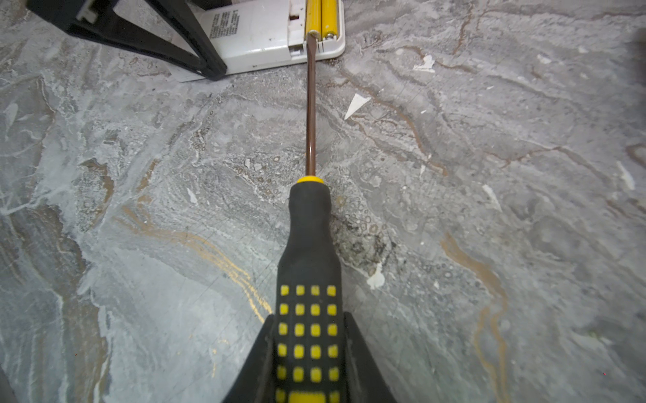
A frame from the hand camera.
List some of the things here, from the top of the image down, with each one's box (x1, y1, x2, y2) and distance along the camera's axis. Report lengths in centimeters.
- yellow battery: [322, 0, 338, 38], 14.4 cm
- white paper scrap: [344, 93, 371, 120], 13.8 cm

